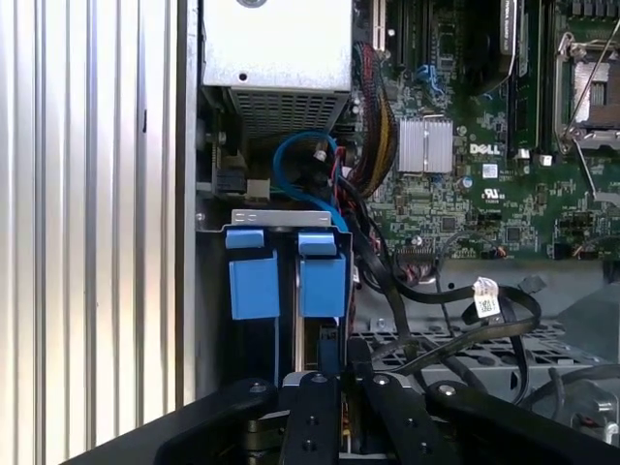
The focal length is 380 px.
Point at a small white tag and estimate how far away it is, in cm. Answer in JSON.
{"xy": [485, 288], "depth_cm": 21.9}
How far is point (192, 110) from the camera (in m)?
0.15
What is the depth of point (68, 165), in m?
0.31
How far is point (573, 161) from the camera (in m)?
0.32
